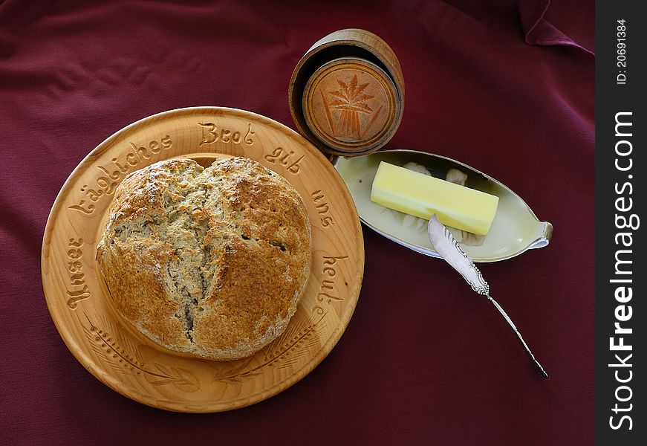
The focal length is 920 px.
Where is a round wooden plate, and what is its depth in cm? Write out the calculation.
Pixel: (144, 354)
Opposite edges: (48, 303), (358, 218)
Span in pixels = sqrt((358 - 48)^2 + (303 - 218)^2) = 321 px
Physical span: about 29.6 cm
Depth = focal length * physical span / span in pixels = 920 * 29.6 / 321 = 84.8 cm
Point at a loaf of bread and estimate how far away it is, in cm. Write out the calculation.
Pixel: (206, 256)
Opposite edges: (104, 233), (307, 276)
Span in pixels = sqrt((307 - 104)^2 + (276 - 233)^2) = 208 px
Physical span: about 18.1 cm
Depth = focal length * physical span / span in pixels = 920 * 18.1 / 208 = 80.1 cm
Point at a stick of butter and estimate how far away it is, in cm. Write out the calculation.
Pixel: (433, 198)
Opposite edges: (374, 181), (492, 216)
Span in pixels = sqrt((492 - 374)^2 + (216 - 181)^2) = 123 px
Physical span: about 12.2 cm
Depth = focal length * physical span / span in pixels = 920 * 12.2 / 123 = 91.3 cm
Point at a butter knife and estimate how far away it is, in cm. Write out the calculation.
Pixel: (470, 275)
Opposite edges: (430, 218), (547, 376)
Span in pixels = sqrt((547 - 430)^2 + (376 - 218)^2) = 197 px
Physical span: about 18.8 cm
Depth = focal length * physical span / span in pixels = 920 * 18.8 / 197 = 87.8 cm
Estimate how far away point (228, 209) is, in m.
0.810
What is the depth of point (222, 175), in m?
0.833
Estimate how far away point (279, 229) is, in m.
0.814
